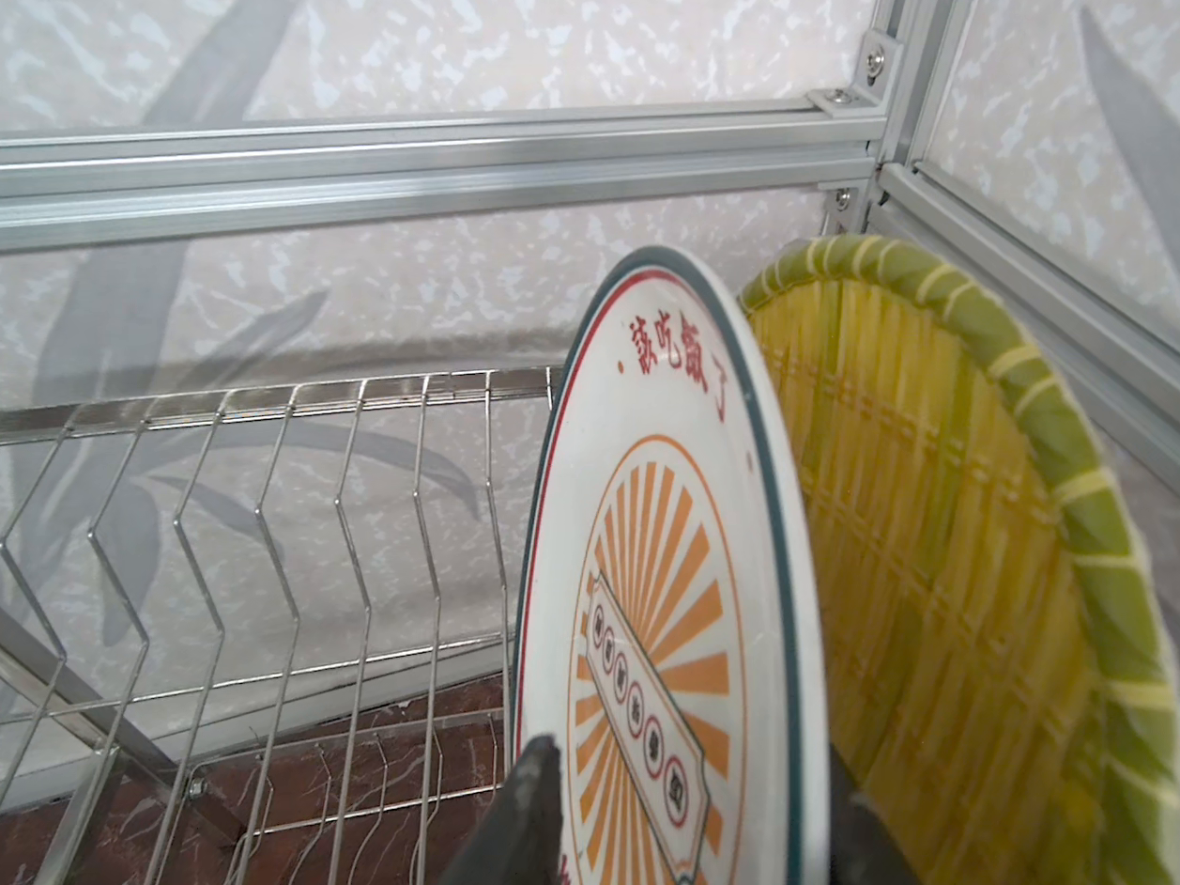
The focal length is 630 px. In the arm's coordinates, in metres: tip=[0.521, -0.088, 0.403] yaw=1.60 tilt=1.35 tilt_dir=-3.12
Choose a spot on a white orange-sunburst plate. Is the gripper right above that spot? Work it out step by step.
White orange-sunburst plate: at (670, 652)
Going straight down, the gripper lands at: (650, 879)
Offset right in the image ≈ 0.003 m
Offset up in the image ≈ 0.032 m
Image right, in the arm's axes = (cos(yaw), sin(yaw)) = (cos(1.60), sin(1.60)) = (-0.029, 1.000)
Image up, in the arm's axes = (-sin(yaw), cos(yaw)) = (-1.000, -0.029)
Move = offset right × image right + offset up × image up = 0.003 × (-0.029, 1.000) + 0.032 × (-1.000, -0.029) = (-0.032, 0.002) m
Goal = tip + move = (0.521, -0.088) + (-0.032, 0.002) = (0.489, -0.086) m
Distance to move = √((-0.032)² + 0.002²) = 0.032 m
Lined up (within 0.02 m)? 0.032 ≥ 0.02, so no
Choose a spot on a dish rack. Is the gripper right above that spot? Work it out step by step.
Dish rack: at (207, 582)
Going straight down, the gripper lands at: (650, 879)
Offset right in the image ≈ -0.281 m
Offset up in the image ≈ 0.211 m
Image right, in the arm's axes = (cos(yaw), sin(yaw)) = (cos(1.60), sin(1.60)) = (-0.029, 1.000)
Image up, in the arm's axes = (-sin(yaw), cos(yaw)) = (-1.000, -0.029)
Move = offset right × image right + offset up × image up = -0.281 × (-0.029, 1.000) + 0.211 × (-1.000, -0.029) = (-0.203, -0.287) m
Goal = tip + move = (0.521, -0.088) + (-0.203, -0.287) = (0.318, -0.375) m
Distance to move = √((-0.203)² + (-0.287)²) = 0.352 m
Lined up (within 0.02 m)? 0.352 ≥ 0.02, so no
